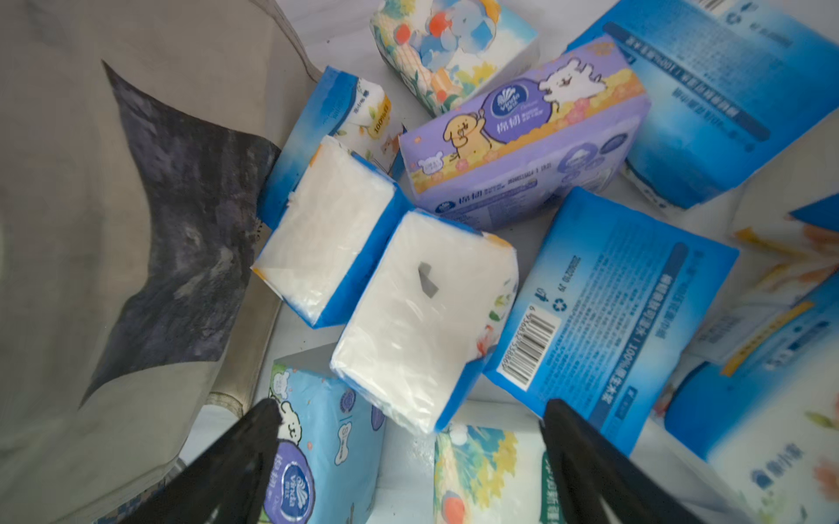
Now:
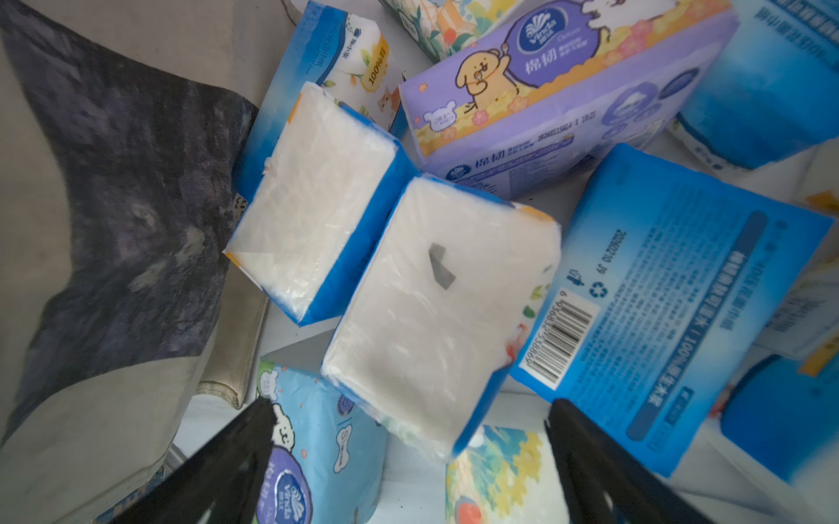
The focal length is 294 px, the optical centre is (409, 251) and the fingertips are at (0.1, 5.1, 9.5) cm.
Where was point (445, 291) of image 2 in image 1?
[430, 299]
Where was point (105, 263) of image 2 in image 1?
[167, 273]
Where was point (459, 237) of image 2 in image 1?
[442, 258]
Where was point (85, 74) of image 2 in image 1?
[159, 128]
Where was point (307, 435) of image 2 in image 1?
[313, 428]
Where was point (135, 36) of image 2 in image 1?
[193, 98]
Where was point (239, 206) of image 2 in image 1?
[259, 230]
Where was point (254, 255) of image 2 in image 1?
[278, 270]
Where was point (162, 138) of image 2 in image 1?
[206, 174]
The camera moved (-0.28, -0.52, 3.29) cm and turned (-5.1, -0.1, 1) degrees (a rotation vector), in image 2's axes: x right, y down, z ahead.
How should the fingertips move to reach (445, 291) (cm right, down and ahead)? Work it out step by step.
Match in image 1: (430, 299)
Lens distortion: small
Without the rotation = (430, 299) rotated by (5.1, 0.1, -1) degrees = (431, 272)
Disparity in y = 272 - 291 = -19 px
Pixels from centre = 272 - 251 = 21 px
Depth = (focal length * move down - pixels from centre * move ahead) / disparity = (294 * (-0.52) - 21 * 3.29) / (-19) = (-152.88 - 69.09) / (-19) = -221.97 / (-19) = 11.7 cm
Right of the camera = (x - centre x) * depth / focal length = (445 - 409) * 11.7 / 294 = 1.4 cm
Down from the camera = (y - centre y) * depth / focal length = (291 - 251) * 11.7 / 294 = 1.6 cm
From the fingertips = (right, down, depth) - fingertips = (1.4, 1.6, 11.7) - (0.1, 5.1, 9.5) = (1.3, -3.5, 2.2) cm
Between the fingers? no
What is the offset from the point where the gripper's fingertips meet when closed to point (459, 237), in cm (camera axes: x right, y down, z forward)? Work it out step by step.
Match in image 1: (442, 258)
Lens distortion: small
Without the rotation = (442, 258) rotated by (5.1, 0.1, -1) degrees = (442, 231)
Disparity in x = 442 - 459 = -17 px
Pixels from centre = 442 - 409 = 33 px
Depth = (focal length * move right - pixels from centre * move ahead) / disparity = (294 * (-0.28) - 33 * 3.29) / (-17) = (-82.32 - 108.57) / (-17) = -190.89 / (-17) = 11.2 cm
Right of the camera = (x - centre x) * depth / focal length = (459 - 409) * 11.2 / 294 = 1.9 cm
Down from the camera = (y - centre y) * depth / focal length = (237 - 251) * 11.2 / 294 = -0.5 cm
From the fingertips = (right, down, depth) - fingertips = (1.9, -0.5, 11.2) - (0.1, 5.1, 9.5) = (1.8, -5.6, 1.7) cm
Between the fingers? no
